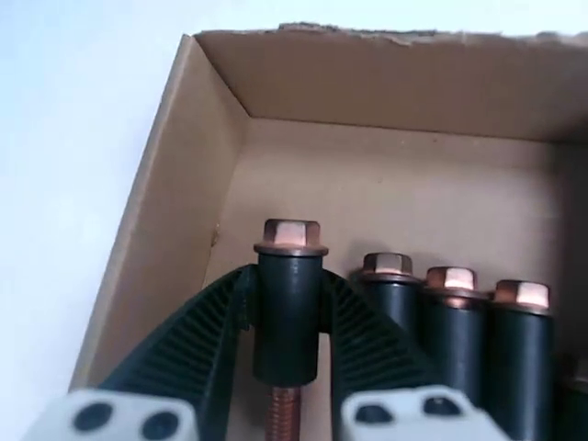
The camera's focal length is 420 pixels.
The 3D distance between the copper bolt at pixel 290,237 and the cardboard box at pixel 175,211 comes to 0.07 m.
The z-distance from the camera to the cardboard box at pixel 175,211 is 0.18 m.
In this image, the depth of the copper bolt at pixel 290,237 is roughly 0.13 m.
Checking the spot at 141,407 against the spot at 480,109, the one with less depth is the spot at 141,407.
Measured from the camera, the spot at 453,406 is 0.08 m away.
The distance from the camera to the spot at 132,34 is 0.27 m.
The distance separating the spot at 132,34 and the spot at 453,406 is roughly 0.27 m.
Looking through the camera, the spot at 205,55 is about 0.18 m away.
